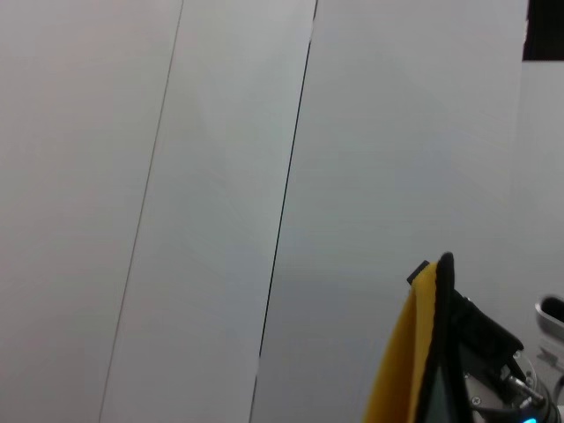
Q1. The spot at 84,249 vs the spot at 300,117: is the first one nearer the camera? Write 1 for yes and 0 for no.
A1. 1

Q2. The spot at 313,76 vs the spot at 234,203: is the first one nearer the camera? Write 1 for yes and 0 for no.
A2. 0

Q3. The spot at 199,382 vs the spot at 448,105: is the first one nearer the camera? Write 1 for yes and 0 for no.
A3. 1

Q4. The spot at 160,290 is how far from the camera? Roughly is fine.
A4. 27 inches.

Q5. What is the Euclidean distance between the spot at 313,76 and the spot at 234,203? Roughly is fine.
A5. 13 inches.

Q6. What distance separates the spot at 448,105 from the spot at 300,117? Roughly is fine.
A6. 10 inches.

